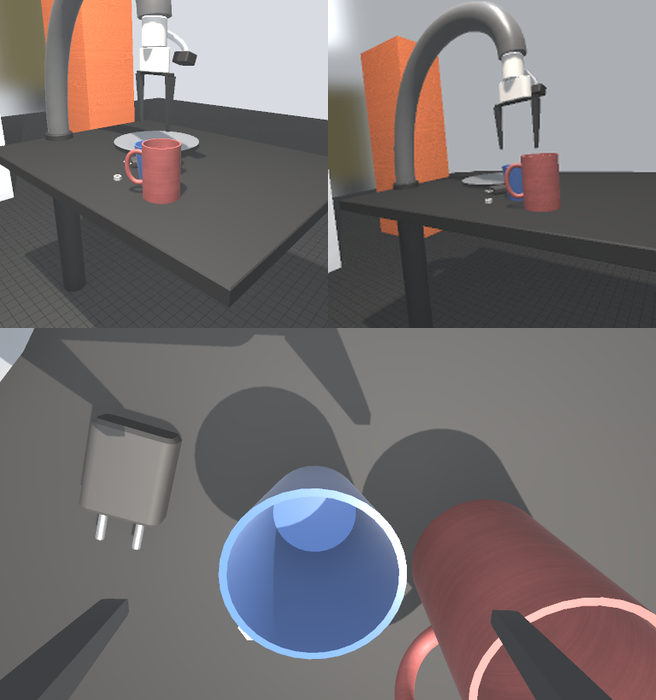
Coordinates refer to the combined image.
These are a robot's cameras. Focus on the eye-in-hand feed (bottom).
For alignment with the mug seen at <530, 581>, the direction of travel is right.
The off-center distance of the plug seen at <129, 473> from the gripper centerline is 3.5 in to the left.
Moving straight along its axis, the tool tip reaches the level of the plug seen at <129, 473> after 3.9 in.
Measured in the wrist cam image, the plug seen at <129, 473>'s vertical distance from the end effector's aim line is 0.8 in up.
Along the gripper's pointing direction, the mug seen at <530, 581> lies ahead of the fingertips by 1.1 in.
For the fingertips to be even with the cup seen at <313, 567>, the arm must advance 4.0 in.
